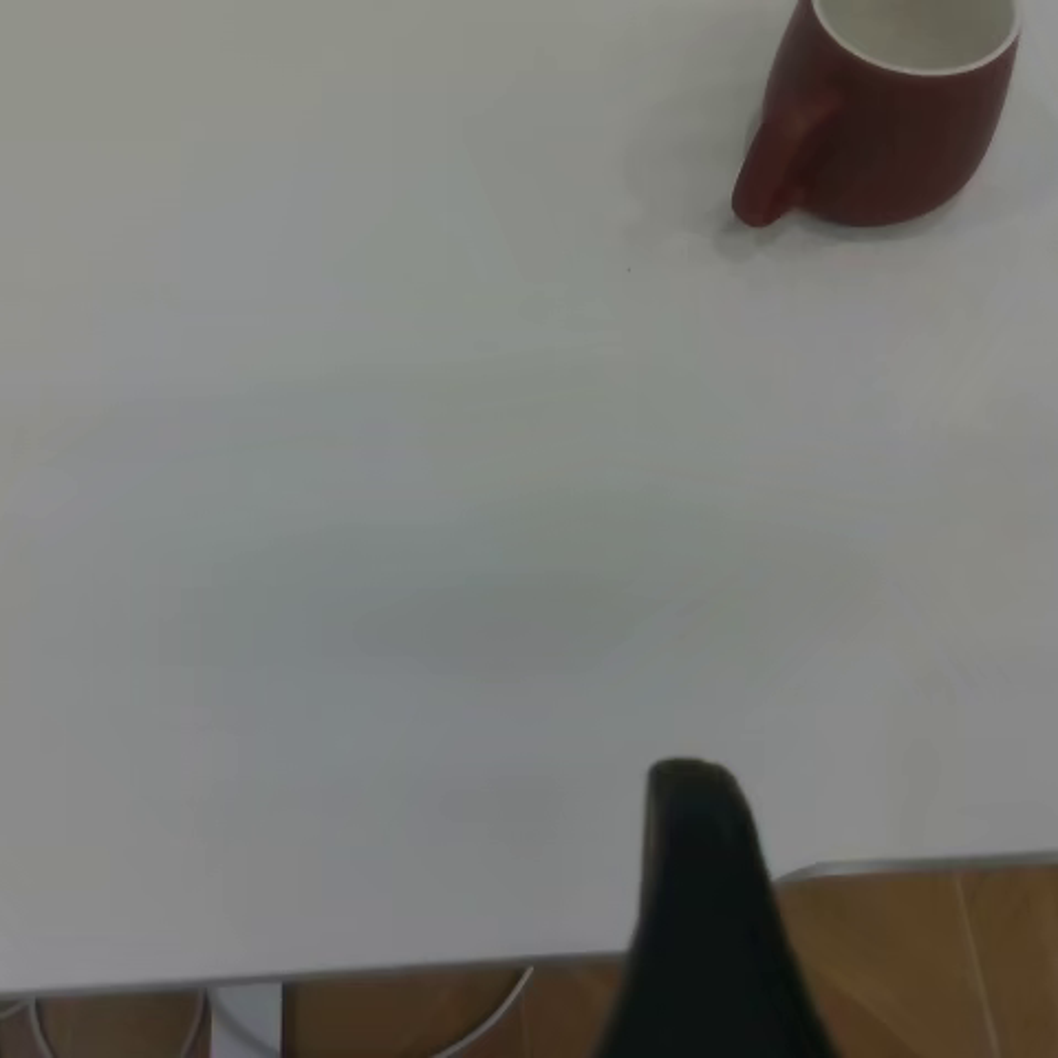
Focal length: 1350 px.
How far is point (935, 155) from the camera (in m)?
0.521
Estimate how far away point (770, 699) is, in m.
0.493
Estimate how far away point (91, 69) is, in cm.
63.2
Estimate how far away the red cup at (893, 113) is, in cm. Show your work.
Actual size ≈ 8.8 cm
Endpoints: (763, 113), (999, 113)
Size in pixels = 999 - 763 = 236 px
Depth = focal length * actual size / size in pixels = 1350 * 8.8 / 236 = 50.3 cm
